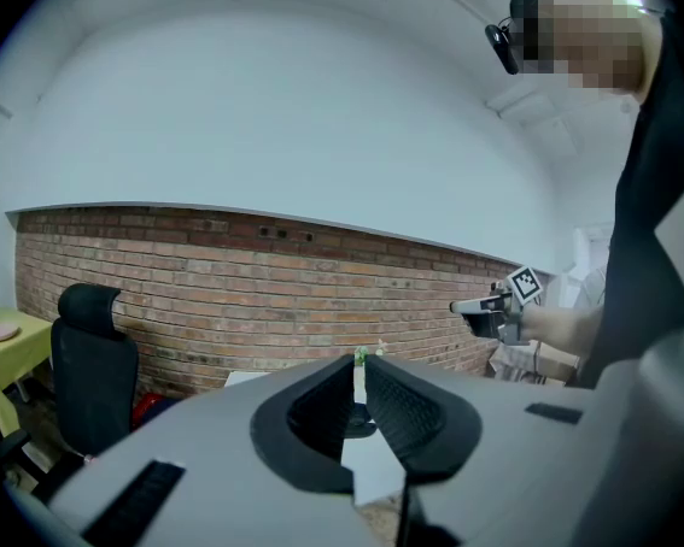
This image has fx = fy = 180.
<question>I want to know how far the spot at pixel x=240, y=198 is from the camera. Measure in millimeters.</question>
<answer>568 mm.</answer>
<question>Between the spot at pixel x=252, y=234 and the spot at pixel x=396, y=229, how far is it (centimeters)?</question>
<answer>61 cm.</answer>
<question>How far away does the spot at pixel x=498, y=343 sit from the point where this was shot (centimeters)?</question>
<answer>130 cm.</answer>
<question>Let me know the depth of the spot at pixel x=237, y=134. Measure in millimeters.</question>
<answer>535 mm.</answer>
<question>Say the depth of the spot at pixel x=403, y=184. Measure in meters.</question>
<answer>0.75 m.</answer>
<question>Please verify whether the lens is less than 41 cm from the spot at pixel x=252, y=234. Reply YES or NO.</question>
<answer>NO.</answer>
